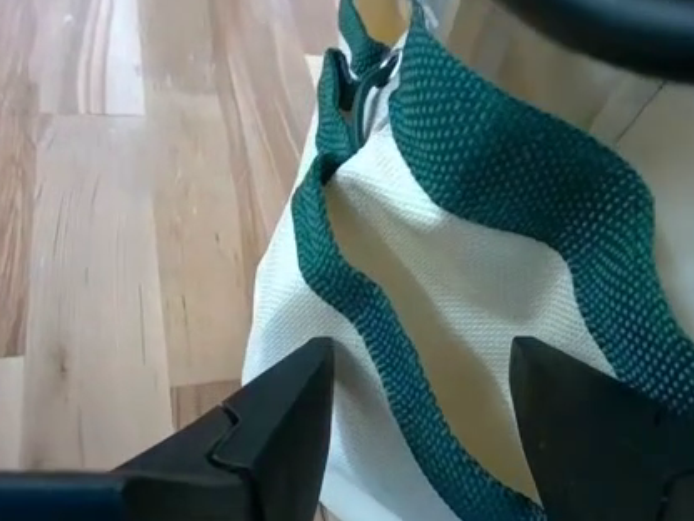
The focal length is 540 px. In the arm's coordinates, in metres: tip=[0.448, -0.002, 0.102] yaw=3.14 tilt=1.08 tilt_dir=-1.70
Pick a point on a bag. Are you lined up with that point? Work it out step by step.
Bag: at (536, 206)
Spot straight below the gripper: (428, 373)
Error right in the image ≈ 0.008 m
Error up in the image ≈ 0.011 m
Image right, in the arm's axes = (cos(yaw), sin(yaw)) = (cos(3.14), sin(3.14)) = (-1.000, 0.002)
Image up, in the arm's axes = (-sin(yaw), cos(yaw)) = (-0.002, -1.000)
Move = error right × image right + error up × image up = 0.008 × (-1.000, 0.002) + 0.011 × (-0.002, -1.000) = (-0.008, -0.011) m
Goal = tip + move = (0.448, -0.002) + (-0.008, -0.011) = (0.440, -0.013) m
Distance to move = √((-0.008)² + (-0.011)²) = 0.014 m
Lined up (within 0.02 m)? 0.014 < 0.02, so yes
